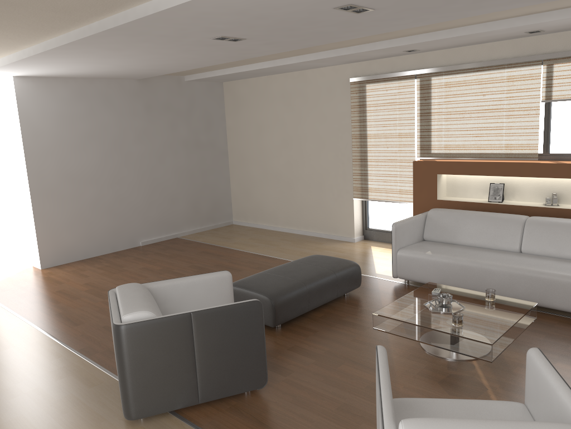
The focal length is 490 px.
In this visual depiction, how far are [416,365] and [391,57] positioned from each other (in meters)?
4.17

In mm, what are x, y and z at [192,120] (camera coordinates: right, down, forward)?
(-1540, -1559, 8204)

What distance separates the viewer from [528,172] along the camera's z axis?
17.5 feet

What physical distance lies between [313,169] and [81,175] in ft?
11.0

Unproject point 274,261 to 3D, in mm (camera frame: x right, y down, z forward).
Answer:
(-148, 612, 6418)

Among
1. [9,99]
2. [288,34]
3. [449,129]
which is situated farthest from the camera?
[9,99]

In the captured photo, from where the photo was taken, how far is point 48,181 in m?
6.60

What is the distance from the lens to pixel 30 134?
6394 mm

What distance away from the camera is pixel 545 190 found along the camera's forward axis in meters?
5.47

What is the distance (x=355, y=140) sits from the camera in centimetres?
689

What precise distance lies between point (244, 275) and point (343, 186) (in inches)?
85.0

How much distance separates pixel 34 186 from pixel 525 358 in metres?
5.97

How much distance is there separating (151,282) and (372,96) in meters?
4.20

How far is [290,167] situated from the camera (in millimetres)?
7836

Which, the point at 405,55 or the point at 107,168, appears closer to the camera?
the point at 405,55

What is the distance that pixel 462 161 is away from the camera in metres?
5.83

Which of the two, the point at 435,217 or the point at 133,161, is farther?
the point at 133,161

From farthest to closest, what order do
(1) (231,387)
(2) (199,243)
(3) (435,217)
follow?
(2) (199,243) → (3) (435,217) → (1) (231,387)

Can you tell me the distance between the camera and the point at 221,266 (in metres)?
6.34

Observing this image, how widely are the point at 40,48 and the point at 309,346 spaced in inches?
142

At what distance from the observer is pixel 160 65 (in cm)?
589

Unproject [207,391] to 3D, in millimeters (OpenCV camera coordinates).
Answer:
(-492, 1109, 3107)

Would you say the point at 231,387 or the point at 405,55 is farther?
the point at 405,55
